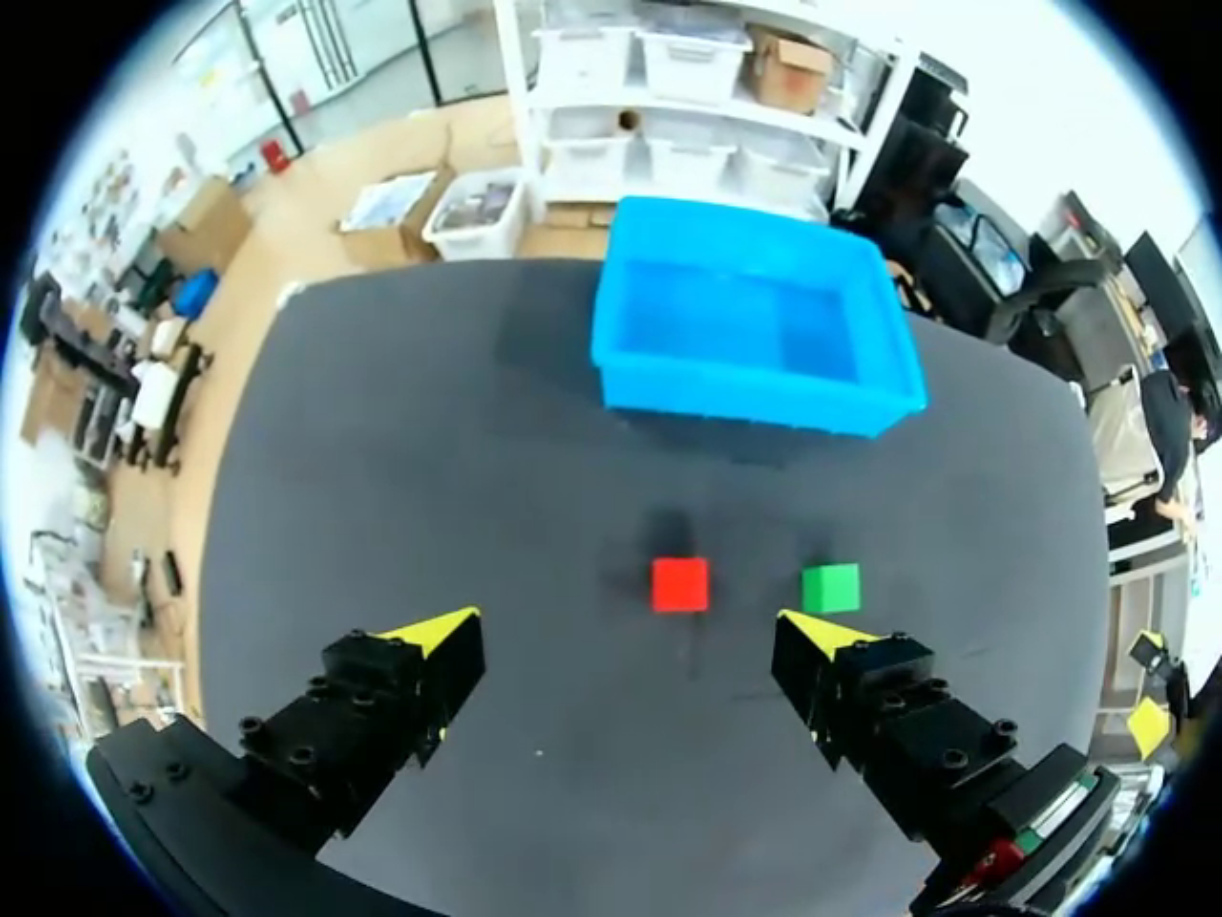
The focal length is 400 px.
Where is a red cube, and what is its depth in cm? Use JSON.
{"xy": [680, 577], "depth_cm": 22.5}
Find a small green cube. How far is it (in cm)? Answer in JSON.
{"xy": [829, 587], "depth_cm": 22.4}
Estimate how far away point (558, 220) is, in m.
1.316
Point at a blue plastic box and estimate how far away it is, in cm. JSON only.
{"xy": [736, 314], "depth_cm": 31.6}
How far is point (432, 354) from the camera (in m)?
0.297
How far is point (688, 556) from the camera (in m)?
0.256
